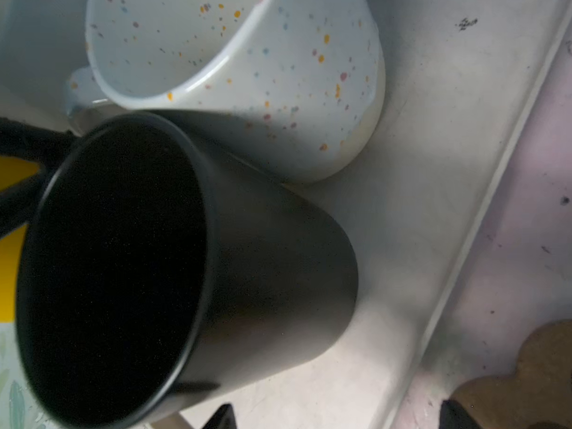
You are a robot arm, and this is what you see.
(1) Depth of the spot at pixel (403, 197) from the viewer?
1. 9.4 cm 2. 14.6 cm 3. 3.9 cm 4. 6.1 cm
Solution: 2
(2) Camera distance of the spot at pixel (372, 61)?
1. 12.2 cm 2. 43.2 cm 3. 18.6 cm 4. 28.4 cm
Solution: 1
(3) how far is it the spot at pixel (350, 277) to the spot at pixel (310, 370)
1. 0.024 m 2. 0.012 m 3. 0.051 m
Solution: 3
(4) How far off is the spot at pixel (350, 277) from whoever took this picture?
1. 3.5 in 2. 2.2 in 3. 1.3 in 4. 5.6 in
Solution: 4
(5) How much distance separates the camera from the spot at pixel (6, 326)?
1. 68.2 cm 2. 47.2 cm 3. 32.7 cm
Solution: 3
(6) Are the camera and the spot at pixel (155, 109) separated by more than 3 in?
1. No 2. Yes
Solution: 2
